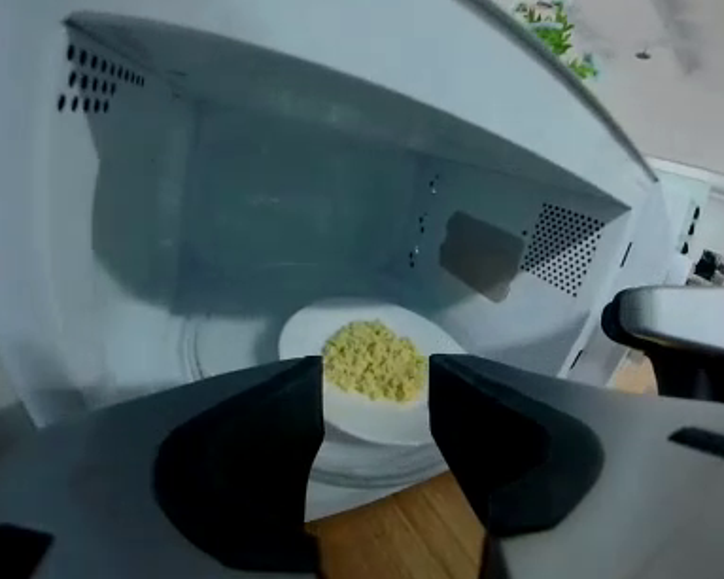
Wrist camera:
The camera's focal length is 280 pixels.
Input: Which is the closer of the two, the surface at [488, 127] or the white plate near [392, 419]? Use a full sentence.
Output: In the comparison between the surface at [488, 127] and the white plate near [392, 419], the closer to the camera is the surface at [488, 127].
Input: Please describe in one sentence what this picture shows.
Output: A dark-tipped gripper is positioned before an open white microwave that contains a white plate of crumbly, pale-yellow food.
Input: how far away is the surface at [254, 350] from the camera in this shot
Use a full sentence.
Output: The image puts the surface at [254, 350] at a depth of 0.232 m.
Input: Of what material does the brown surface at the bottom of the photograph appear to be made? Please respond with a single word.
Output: Wood
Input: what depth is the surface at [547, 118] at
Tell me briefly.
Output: The depth of the surface at [547, 118] is 0.077 m.
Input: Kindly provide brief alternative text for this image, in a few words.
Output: Gripper at plate of yellow food in microwave
